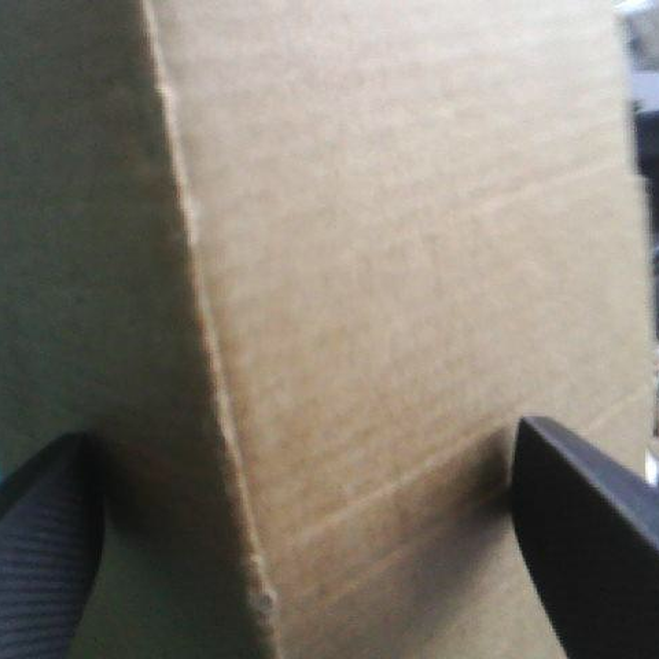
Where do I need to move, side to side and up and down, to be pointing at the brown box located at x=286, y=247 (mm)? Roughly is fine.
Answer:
3 millimeters to the left; 45 millimeters up
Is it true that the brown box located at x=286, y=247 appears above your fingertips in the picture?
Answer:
yes
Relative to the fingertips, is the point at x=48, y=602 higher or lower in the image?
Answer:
lower
